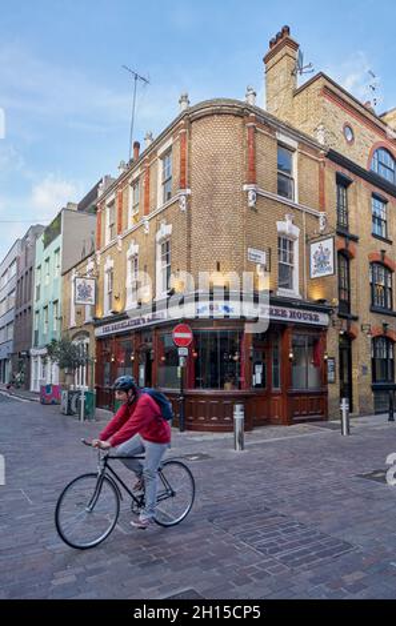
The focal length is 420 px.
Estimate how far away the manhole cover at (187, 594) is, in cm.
334.5
